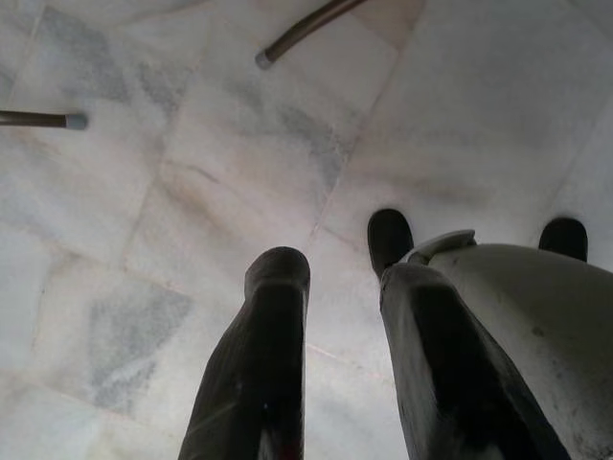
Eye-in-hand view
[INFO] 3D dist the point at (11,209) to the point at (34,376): 0.290 m
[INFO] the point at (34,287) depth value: 0.662 m
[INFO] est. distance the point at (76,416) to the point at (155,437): 0.145 m
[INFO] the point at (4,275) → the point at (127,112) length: 0.354 m
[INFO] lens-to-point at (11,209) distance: 0.653 m
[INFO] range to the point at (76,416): 0.675 m
